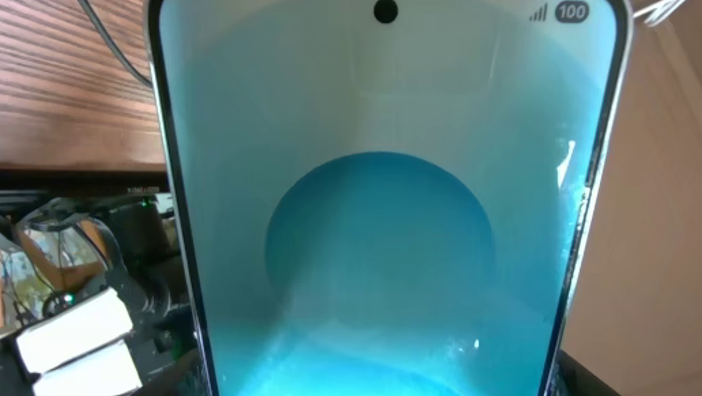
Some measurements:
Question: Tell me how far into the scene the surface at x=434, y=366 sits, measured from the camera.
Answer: 84 millimetres

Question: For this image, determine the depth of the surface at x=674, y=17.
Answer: 731 millimetres

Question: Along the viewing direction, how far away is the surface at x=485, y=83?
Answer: 67 millimetres

